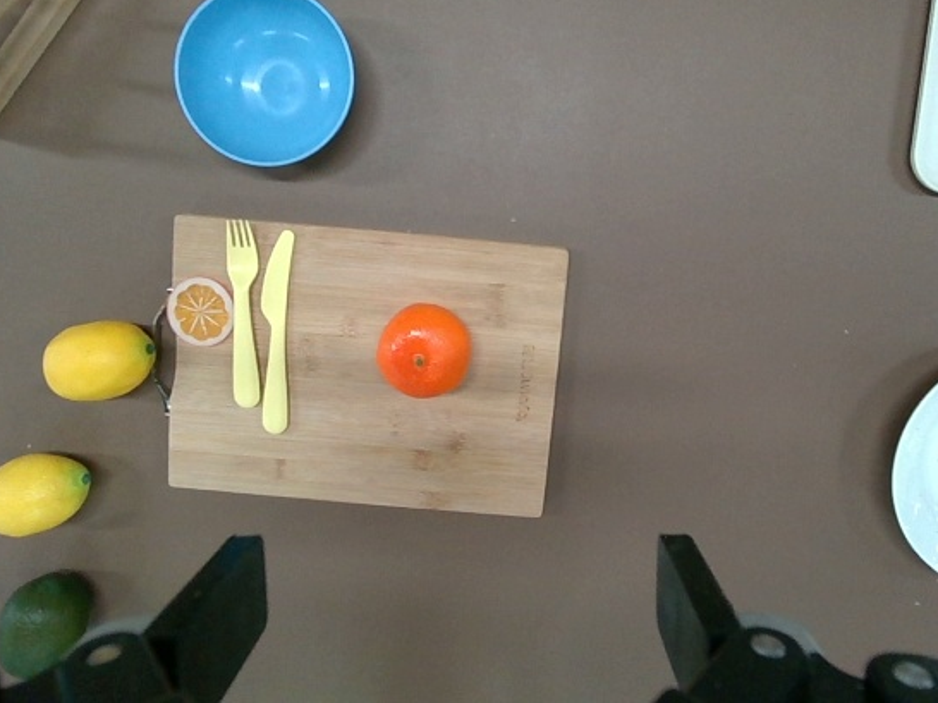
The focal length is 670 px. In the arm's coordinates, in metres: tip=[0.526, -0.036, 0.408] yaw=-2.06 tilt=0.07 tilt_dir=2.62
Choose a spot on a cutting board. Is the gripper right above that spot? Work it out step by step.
Cutting board: pixel (363, 446)
Where the gripper would land: (494, 296)
Offset right in the image ≈ -0.117 m
Offset up in the image ≈ -0.128 m
Image right, in the arm's axes = (cos(yaw), sin(yaw)) = (cos(-2.06), sin(-2.06)) = (-0.470, -0.883)
Image up, in the arm's axes = (-sin(yaw), cos(yaw)) = (0.883, -0.470)
Move = offset right * image right + offset up * image up = -0.117 * (-0.470, -0.883) + (-0.128) * (0.883, -0.470) = (-0.058, 0.163) m
Target = tip + move = (0.526, -0.036) + (-0.058, 0.163) = (0.468, 0.127) m
Length of the move = sqrt((-0.058)^2 + 0.163^2) = 0.173 m
Lined up (within 0.02 m)? 0.173 >= 0.02, so no
